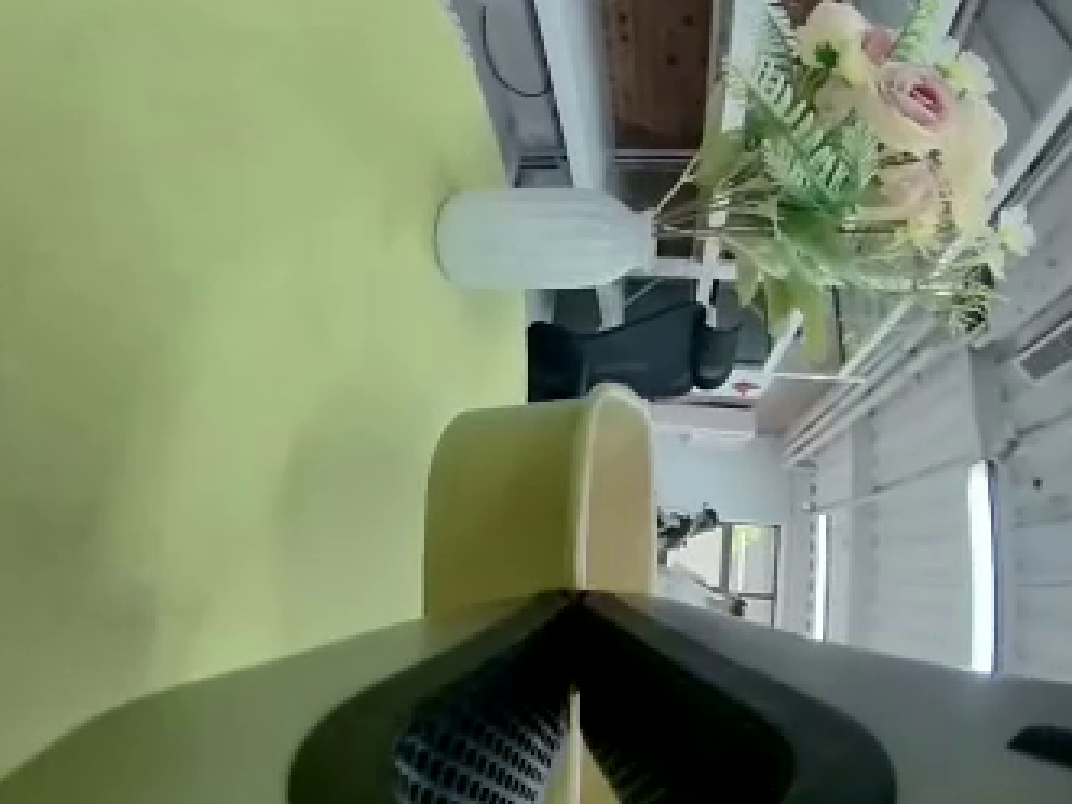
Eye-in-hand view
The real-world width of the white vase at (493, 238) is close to 57 mm.
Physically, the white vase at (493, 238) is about 127 mm in length.
